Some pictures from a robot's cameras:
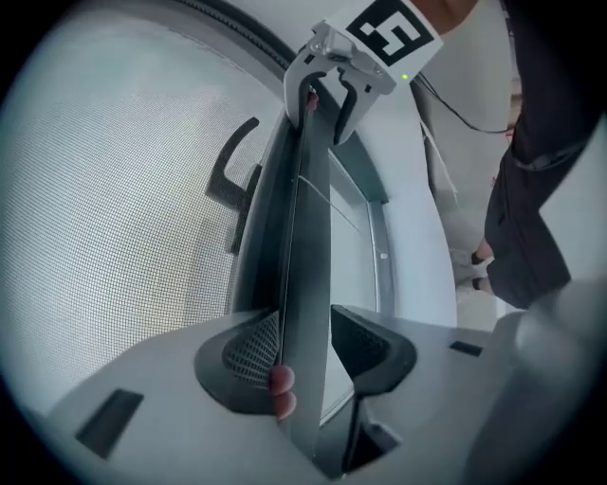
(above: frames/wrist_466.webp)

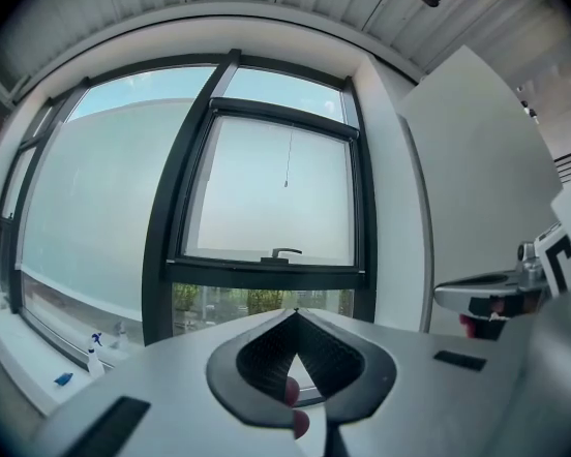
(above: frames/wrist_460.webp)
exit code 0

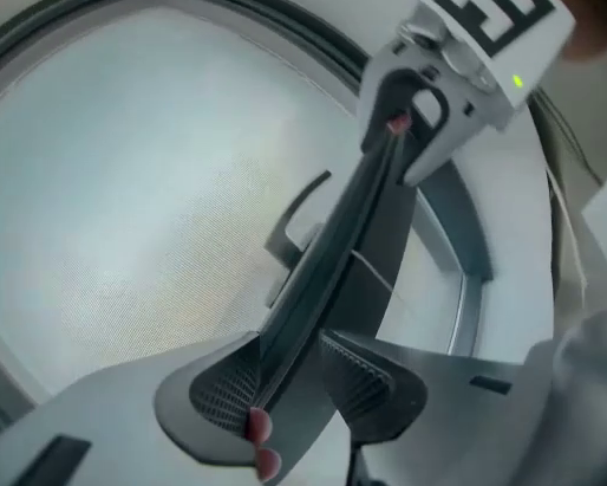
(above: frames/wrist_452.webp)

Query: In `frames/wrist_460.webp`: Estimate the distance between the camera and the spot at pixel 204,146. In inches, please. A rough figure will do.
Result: 25 in from the camera.
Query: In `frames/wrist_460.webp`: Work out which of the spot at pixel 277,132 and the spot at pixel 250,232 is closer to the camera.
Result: the spot at pixel 250,232
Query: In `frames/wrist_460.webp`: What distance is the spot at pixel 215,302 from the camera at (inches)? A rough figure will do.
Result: Looks like 24 in.
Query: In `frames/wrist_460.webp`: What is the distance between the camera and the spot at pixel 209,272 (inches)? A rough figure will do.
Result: Its depth is about 21 in.
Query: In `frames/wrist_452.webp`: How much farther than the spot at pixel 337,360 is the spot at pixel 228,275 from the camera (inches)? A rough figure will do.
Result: 3 in, approximately.
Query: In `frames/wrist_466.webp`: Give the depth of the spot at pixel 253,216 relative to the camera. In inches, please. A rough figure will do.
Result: The camera is 5 in from the spot at pixel 253,216.
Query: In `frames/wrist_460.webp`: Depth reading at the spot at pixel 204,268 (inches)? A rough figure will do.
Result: Approximately 21 in.
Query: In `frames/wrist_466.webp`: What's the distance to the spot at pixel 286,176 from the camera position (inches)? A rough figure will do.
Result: The spot at pixel 286,176 sits about 6 in away.
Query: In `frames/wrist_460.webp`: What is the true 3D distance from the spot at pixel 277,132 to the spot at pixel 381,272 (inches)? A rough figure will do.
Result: Somewhere around 35 in.
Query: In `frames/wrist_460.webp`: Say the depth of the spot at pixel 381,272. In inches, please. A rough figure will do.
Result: About 25 in.
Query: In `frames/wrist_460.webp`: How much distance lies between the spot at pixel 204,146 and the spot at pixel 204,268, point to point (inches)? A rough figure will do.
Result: Approximately 21 in.
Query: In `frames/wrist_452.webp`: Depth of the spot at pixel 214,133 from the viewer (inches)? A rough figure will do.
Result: Roughly 7 in from the viewpoint.
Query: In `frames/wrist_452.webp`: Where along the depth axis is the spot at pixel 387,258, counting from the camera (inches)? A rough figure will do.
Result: About 9 in.
